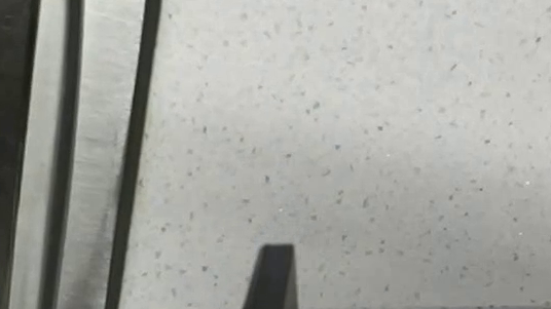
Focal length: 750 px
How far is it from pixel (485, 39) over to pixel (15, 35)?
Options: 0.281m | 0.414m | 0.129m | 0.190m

0.281m

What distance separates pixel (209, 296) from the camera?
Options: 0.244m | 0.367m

0.367m

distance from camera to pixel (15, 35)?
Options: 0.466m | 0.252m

0.466m

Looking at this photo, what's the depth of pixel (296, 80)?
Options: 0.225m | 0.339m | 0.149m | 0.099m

0.339m

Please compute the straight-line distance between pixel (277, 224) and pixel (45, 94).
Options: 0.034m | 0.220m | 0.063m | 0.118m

0.118m

